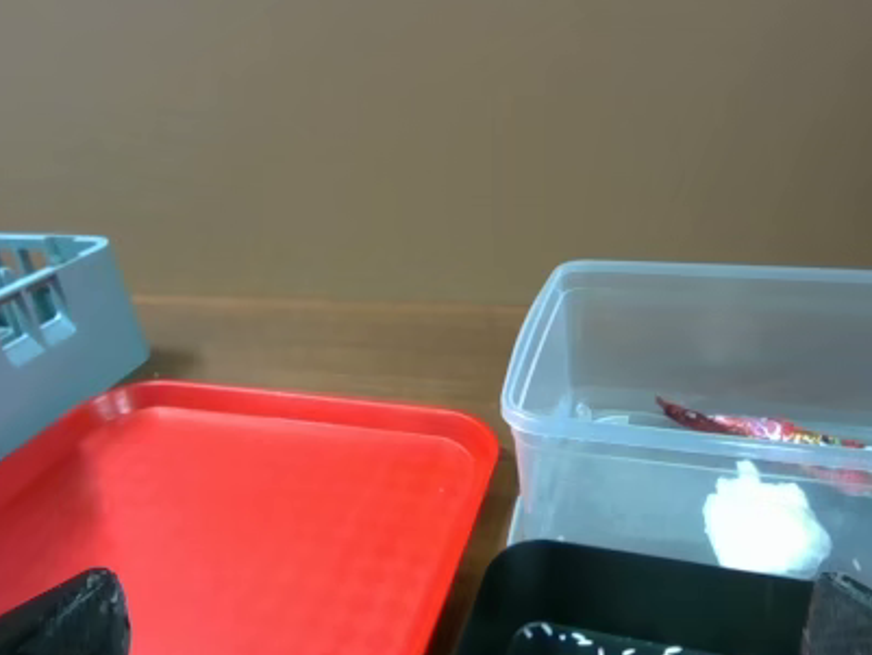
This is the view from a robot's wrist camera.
Prompt: How far do I need to slide sideways to line up with the red tray located at (270,508)?
Response: Left 4.4 in

Prompt: Which side would I find the black tray located at (653,599) on relative to my fingers, left or right?
Response: Right

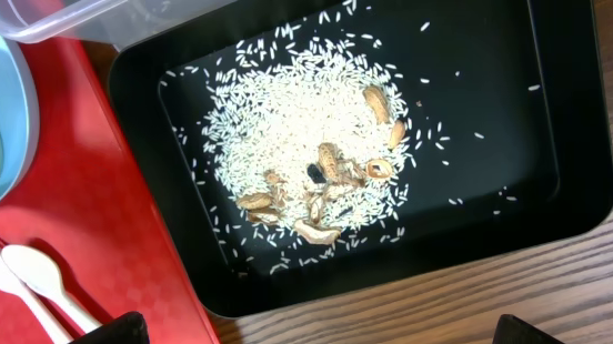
Prompt: How far do I need to slide sideways to line up with the white utensil handle located at (28,295)?
Response: Left 9.8 in

Prompt: Which side would I find the black tray located at (516,44) on relative to my fingers, left or right?
Response: Right

